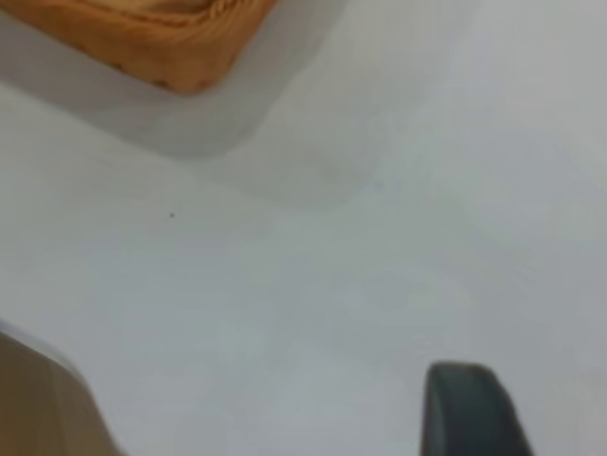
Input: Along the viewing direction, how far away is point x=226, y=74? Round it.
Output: Close to 20in.
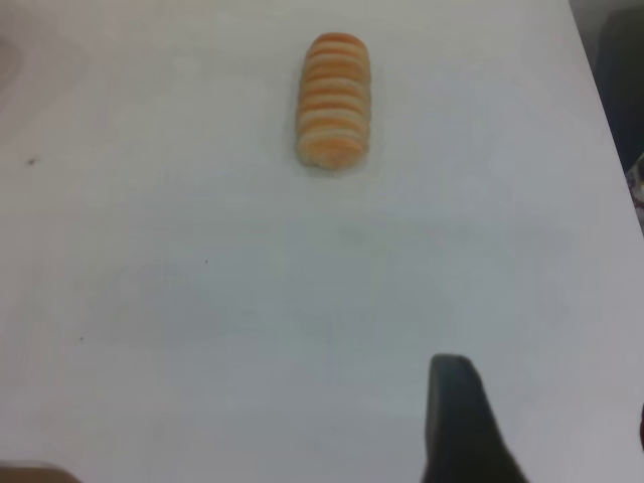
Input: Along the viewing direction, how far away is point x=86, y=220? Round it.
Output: Close to 19in.
